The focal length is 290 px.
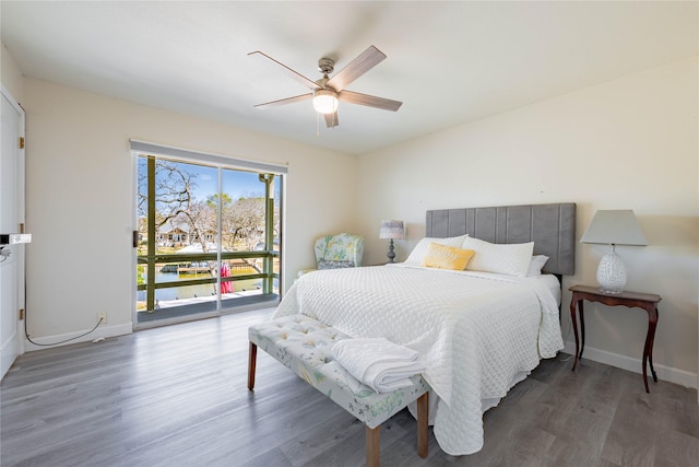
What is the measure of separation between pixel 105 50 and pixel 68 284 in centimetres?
220

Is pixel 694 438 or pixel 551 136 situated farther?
pixel 551 136

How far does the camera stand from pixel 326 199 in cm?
487

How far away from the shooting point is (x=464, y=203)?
143 inches

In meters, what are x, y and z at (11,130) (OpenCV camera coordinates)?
(-2.74, -0.83, 2.35)

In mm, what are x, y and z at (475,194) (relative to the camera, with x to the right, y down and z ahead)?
(1535, -478, 3521)

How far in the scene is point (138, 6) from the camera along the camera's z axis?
1.77 metres

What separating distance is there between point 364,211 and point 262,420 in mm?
3757

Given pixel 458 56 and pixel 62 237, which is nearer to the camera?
pixel 458 56

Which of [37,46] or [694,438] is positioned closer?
[694,438]

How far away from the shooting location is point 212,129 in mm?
3707

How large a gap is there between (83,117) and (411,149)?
3.85 meters

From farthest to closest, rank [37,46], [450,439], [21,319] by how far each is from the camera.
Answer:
[21,319], [37,46], [450,439]

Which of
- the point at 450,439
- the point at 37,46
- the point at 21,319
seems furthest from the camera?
the point at 21,319

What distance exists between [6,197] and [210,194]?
2008 millimetres

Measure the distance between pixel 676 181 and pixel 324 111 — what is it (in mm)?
2823

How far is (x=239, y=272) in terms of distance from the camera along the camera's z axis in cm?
482

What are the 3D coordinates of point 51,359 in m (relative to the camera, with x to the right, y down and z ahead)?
(-2.58, 1.09, 2.51)

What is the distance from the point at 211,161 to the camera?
3.70m

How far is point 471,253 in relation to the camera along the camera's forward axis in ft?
9.68

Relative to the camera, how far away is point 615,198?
2.55m

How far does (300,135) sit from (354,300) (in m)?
2.92

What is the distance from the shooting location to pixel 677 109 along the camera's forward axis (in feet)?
7.47
